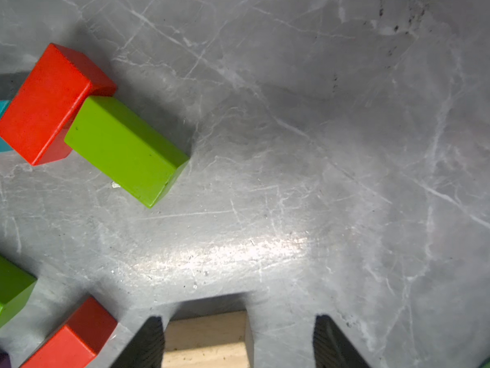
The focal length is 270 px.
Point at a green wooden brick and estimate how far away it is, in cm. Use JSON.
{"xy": [125, 148], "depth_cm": 15.1}
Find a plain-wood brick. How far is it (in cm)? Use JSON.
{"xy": [206, 350], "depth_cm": 17.5}
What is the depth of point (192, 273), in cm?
19.7
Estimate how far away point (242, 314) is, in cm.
19.6
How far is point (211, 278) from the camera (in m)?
0.196
